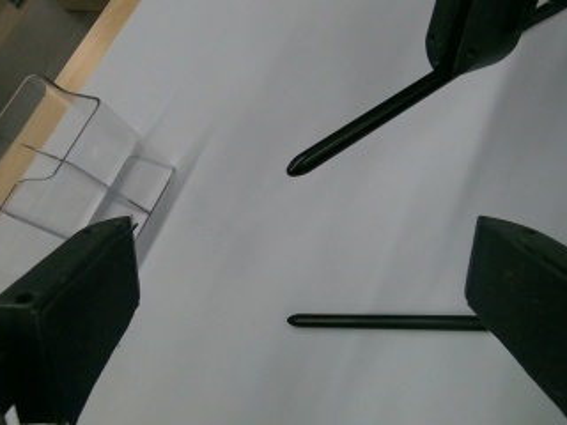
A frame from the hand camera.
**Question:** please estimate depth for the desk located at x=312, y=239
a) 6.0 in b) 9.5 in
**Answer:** b

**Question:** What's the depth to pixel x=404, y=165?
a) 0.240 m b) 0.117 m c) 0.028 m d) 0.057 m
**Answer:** a

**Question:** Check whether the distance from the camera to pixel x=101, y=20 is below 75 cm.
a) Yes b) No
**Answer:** a

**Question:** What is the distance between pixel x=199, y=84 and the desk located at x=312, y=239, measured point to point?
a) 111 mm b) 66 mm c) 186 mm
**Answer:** c

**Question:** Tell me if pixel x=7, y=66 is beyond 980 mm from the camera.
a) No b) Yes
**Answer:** b

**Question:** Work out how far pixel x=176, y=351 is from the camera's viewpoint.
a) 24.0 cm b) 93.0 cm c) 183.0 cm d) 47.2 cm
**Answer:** a

